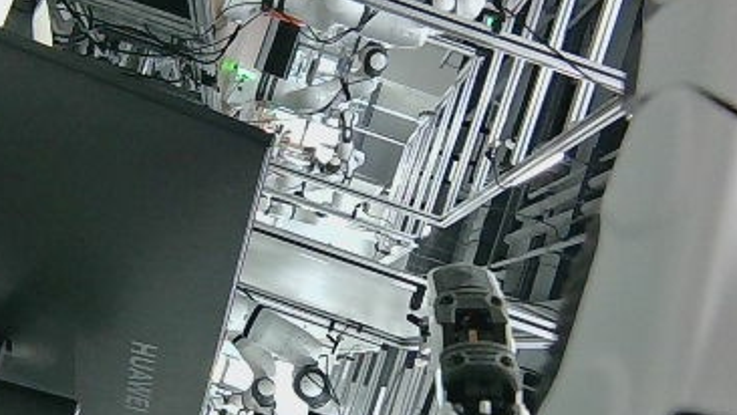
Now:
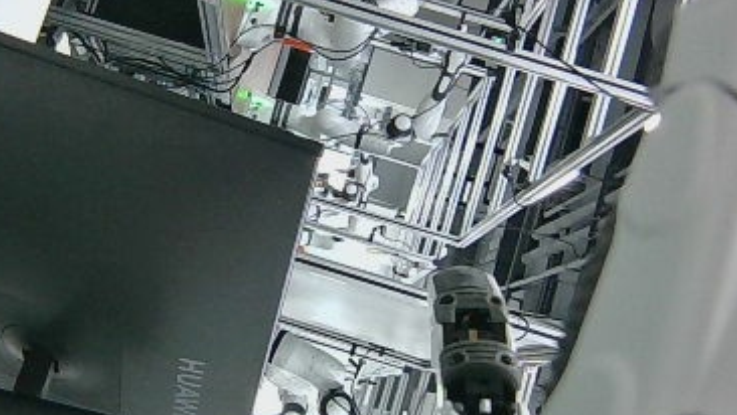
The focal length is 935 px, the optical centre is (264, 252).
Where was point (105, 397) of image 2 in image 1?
[58, 378]
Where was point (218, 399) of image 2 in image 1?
[172, 383]
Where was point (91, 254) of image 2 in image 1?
[43, 236]
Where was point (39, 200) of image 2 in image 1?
out of view
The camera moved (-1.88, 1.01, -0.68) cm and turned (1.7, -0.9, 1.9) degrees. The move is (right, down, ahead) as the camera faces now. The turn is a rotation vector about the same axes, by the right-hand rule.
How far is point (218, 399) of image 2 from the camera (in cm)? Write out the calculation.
Same point in image 1: (172, 383)
Lens distortion: small
Without the rotation = (172, 383) rotated by (-1.7, 0.9, -1.9) degrees = (191, 414)
Disparity in x = 191 - 218 = -27 px
Pixels from centre = 191 - 264 = -73 px
Depth = (focal length * move right - pixels from centre * move ahead) / disparity = (935 * (-1.88) - (-73) * (-0.68)) / (-27) = (-1757.8 - 49.64) / (-27) = -1807.44 / (-27) = 66.9 cm
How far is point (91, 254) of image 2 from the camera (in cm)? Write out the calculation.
Same point in image 1: (43, 236)
Lens distortion: small
Without the rotation = (43, 236) rotated by (-1.7, 0.9, -1.9) degrees = (58, 271)
Disparity in x = 58 - 91 = -33 px
Pixels from centre = 58 - 264 = -206 px
Depth = (focal length * move right - pixels from centre * move ahead) / disparity = (935 * (-1.88) - (-206) * (-0.68)) / (-33) = (-1757.8 - 140.08) / (-33) = -1897.88 / (-33) = 57.5 cm
